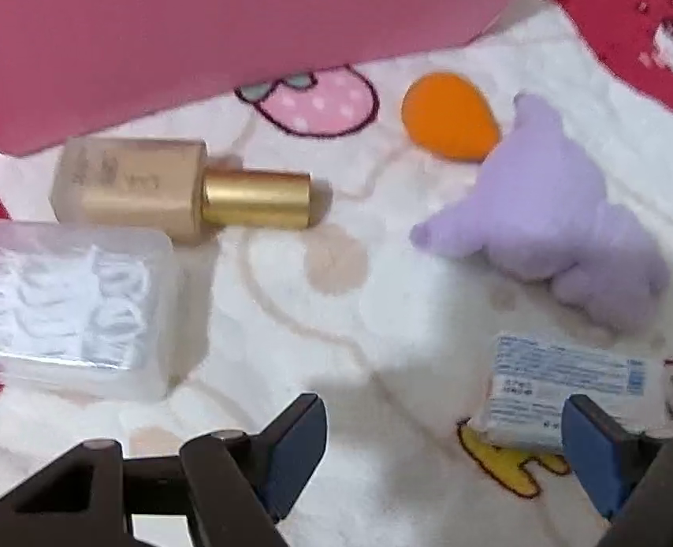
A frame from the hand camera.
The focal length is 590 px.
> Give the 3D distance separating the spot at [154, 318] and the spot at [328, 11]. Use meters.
Approx. 0.165 m.
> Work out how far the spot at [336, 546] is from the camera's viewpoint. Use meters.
Approx. 0.199 m.
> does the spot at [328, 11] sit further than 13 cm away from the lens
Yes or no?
Yes.
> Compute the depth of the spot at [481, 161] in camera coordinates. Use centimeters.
Approx. 29.0 cm.
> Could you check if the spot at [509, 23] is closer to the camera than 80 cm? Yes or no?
Yes.
